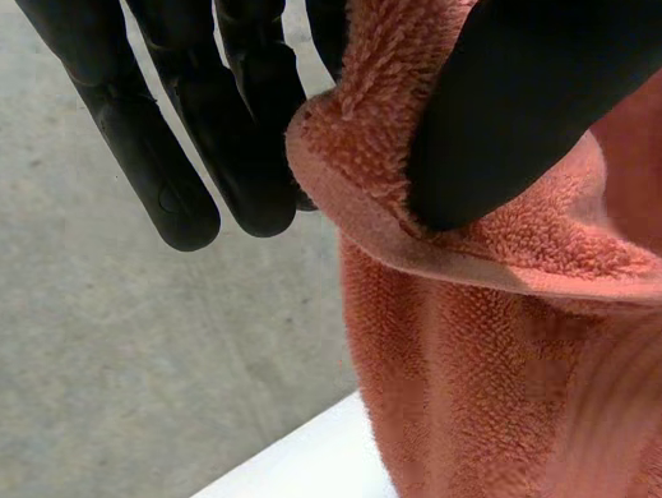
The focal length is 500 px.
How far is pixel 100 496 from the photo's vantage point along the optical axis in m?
0.633

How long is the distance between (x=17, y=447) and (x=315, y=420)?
38.5 cm

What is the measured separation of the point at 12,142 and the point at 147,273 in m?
0.223

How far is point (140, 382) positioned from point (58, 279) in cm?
17.1

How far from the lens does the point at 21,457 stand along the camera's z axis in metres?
0.591

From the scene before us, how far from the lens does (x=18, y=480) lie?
1.932ft

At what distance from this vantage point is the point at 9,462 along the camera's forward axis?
58.5 cm

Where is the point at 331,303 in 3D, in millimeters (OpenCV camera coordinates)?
(0, 86, 802)

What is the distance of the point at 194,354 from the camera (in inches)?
27.23

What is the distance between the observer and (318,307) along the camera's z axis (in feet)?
2.595

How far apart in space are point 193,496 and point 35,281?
35.3 cm

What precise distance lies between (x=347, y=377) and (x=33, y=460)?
447 millimetres

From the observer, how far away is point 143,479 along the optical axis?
0.659 metres

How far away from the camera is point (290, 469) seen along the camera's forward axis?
0.651 metres

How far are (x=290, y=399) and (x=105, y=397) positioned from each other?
10.35 inches

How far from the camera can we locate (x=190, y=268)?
2.256ft

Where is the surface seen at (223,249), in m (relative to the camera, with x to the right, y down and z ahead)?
(-0.153, 0.001, 0.712)

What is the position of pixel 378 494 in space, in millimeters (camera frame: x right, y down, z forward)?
(51, 266, 545)
